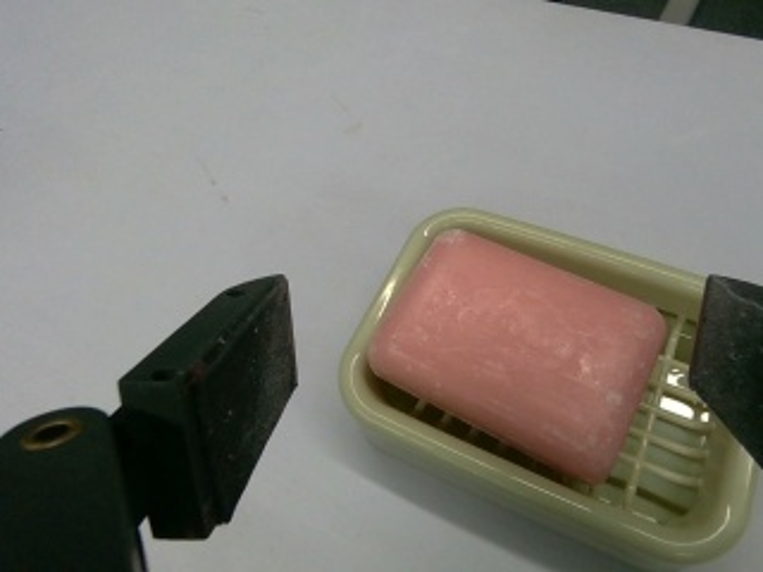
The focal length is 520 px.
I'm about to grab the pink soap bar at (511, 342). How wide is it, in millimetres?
Best guess: 52 millimetres.
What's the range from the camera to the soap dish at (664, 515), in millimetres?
146 millimetres or so.
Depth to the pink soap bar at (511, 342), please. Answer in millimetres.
147 millimetres.
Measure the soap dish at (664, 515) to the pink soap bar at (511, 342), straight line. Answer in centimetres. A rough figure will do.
Estimated: 7 centimetres.
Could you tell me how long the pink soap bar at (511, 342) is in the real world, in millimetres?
I'd say 75 millimetres.
